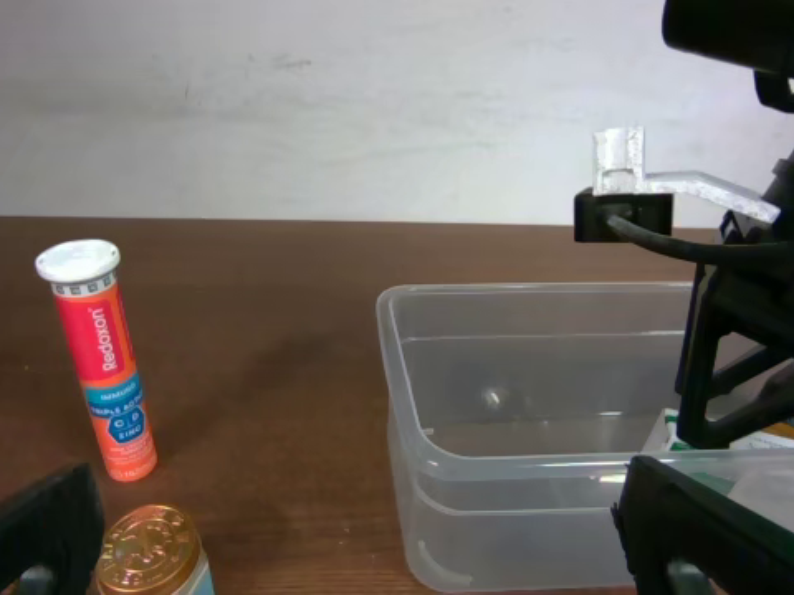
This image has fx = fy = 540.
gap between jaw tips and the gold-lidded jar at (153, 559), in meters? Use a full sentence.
The Euclidean distance from the gripper fingertips to the gold-lidded jar at (153, 559) is 0.155 m.
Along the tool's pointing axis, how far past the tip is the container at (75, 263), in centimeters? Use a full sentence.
Counting only the direction the gripper points, the container at (75, 263) is ahead of the jaw tips by 14.9 cm.
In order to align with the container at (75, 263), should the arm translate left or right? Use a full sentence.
Relative to the gripper, the container at (75, 263) is on the left.
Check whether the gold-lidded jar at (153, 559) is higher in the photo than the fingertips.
No.
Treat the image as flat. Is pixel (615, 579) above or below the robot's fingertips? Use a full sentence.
In the image, pixel (615, 579) is below the robot's fingertips.
